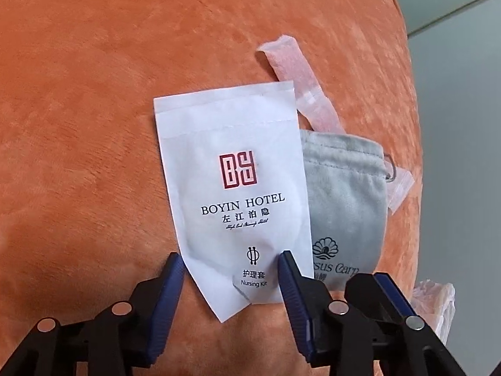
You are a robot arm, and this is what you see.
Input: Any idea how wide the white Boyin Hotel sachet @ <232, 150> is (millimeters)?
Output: 65 mm
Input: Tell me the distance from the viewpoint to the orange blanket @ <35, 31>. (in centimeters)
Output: 9.0 cm
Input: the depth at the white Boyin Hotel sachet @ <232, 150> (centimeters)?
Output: 11.9 cm
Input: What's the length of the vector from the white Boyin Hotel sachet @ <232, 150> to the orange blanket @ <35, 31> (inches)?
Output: 4.8 in
